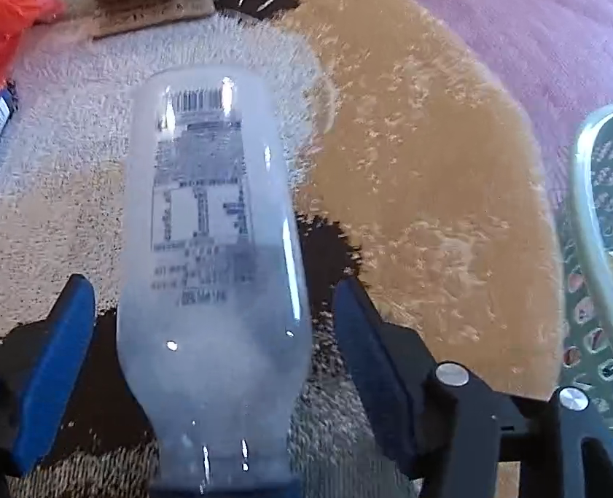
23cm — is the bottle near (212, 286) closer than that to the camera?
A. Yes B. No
A

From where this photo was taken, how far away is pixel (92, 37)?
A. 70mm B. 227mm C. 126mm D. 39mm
B

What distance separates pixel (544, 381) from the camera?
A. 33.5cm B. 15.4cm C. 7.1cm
B

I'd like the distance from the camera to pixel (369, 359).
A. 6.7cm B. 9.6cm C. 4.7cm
B

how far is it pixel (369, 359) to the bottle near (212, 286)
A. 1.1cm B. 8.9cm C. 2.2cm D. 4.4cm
D

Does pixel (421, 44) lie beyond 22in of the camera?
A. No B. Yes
A

